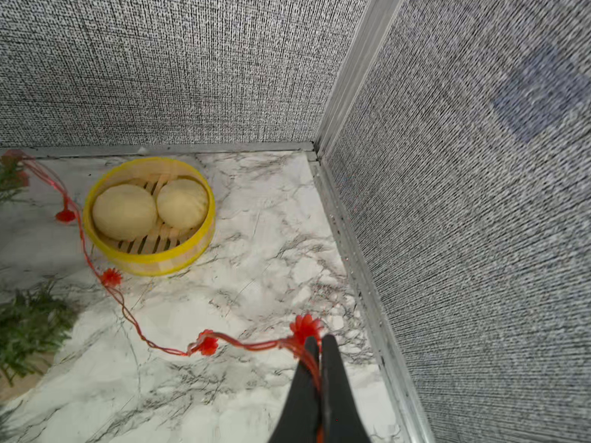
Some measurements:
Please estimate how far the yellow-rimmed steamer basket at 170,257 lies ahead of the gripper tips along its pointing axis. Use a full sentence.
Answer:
The along-axis distance from the fingertips to the yellow-rimmed steamer basket at 170,257 works out to 21.7 centimetres.
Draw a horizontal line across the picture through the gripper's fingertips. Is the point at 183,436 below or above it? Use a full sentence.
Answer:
In the picture, the point at 183,436 is below the gripper's fingertips.
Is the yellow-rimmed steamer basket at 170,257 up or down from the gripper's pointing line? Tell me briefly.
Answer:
Go down.
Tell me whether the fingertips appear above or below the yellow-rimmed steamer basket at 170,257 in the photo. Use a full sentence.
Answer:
In the photo, the fingertips are below the yellow-rimmed steamer basket at 170,257.
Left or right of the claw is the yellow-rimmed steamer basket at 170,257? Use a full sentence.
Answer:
The yellow-rimmed steamer basket at 170,257 is positioned to the gripper's left.
